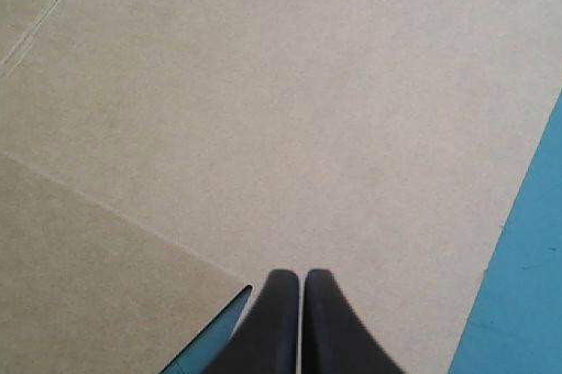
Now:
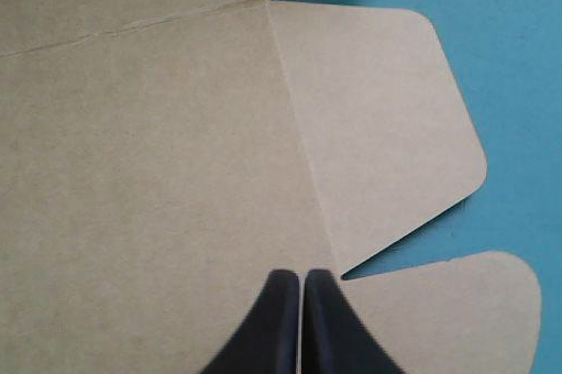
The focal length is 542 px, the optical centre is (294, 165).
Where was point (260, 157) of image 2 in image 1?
[270, 120]
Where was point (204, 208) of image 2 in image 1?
[209, 174]
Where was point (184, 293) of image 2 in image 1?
[189, 264]
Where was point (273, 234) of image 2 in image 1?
[283, 204]
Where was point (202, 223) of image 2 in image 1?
[208, 191]
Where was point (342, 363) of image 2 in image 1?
on the gripper
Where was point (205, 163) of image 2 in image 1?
[211, 125]
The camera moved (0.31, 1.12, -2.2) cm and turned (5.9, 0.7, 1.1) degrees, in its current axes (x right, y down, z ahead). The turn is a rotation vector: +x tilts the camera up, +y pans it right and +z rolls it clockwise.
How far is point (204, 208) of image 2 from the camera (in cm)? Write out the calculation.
Match in image 1: (209, 174)
Lens distortion: small
With the camera's turn undone = (209, 174) rotated by (-5.9, -0.7, -1.1) degrees = (202, 232)
Parallax in y = 232 - 208 = 24 px
Pixels from centre = 232 - 165 = 67 px
Depth = (focal length · move down - pixels from centre · move ahead) / parallax = (542 · 1.12 - 67 · (-2.2)) / 24 = (607.04 - (-147.4)) / 24 = 754.44 / 24 = 31.4 cm
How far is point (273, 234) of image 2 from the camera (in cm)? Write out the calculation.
Match in image 1: (283, 204)
Lens distortion: small
With the camera's turn undone = (283, 204) rotated by (-5.9, -0.7, -1.1) degrees = (277, 261)
Parallax in y = 261 - 234 = 27 px
Pixels from centre = 261 - 165 = 96 px
Depth = (focal length · move down - pixels from centre · move ahead) / parallax = (542 · 1.12 - 96 · (-2.2)) / 27 = (607.04 - (-211.2)) / 27 = 818.24 / 27 = 30.3 cm
